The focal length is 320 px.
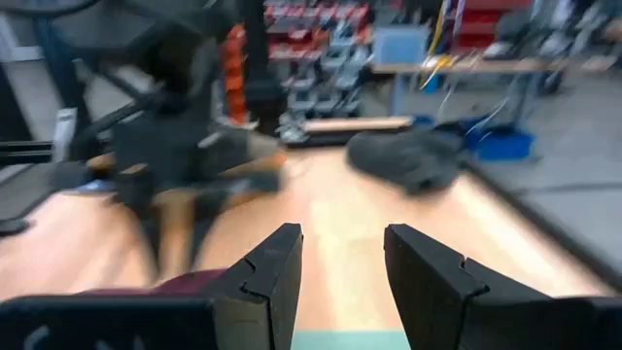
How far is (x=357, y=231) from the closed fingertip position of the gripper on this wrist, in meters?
0.33

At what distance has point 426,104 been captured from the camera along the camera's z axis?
366.9 cm

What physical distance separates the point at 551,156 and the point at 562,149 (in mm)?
236

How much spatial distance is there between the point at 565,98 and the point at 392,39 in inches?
139.90

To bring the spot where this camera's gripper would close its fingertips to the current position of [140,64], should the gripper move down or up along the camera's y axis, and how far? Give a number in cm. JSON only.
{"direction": "up", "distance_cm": 9.4}

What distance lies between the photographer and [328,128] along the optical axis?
2.504 ft

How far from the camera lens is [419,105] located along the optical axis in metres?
3.63

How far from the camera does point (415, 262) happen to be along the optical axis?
8.0cm

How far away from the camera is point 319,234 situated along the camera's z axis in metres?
0.42

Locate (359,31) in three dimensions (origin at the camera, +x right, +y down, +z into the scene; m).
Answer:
(0.311, -0.975, 2.099)

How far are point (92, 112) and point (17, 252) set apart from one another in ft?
1.03

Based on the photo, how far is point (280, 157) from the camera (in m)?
0.49

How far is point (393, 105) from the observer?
2550 mm

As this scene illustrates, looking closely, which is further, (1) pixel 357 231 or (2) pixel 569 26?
(2) pixel 569 26

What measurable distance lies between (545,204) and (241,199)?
2212 millimetres

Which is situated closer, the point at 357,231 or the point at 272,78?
the point at 357,231

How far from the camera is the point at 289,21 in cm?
204.7

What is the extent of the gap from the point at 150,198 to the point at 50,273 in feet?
0.77

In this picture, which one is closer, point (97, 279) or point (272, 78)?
point (97, 279)

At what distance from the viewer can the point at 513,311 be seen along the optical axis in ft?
0.16

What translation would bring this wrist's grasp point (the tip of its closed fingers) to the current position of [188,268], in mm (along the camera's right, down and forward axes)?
(-111, 55, 142)

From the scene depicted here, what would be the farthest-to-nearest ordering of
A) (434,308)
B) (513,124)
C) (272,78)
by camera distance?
(513,124) > (272,78) > (434,308)

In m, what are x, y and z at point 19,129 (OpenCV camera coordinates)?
(-1.926, -0.311, 2.045)

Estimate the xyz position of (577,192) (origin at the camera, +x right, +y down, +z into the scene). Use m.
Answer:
(1.803, 0.108, 2.114)

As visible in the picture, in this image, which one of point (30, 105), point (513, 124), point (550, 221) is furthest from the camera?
point (30, 105)

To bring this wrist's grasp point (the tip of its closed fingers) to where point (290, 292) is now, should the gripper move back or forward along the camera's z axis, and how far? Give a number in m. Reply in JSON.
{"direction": "back", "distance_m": 0.030}

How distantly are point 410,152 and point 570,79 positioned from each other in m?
5.84
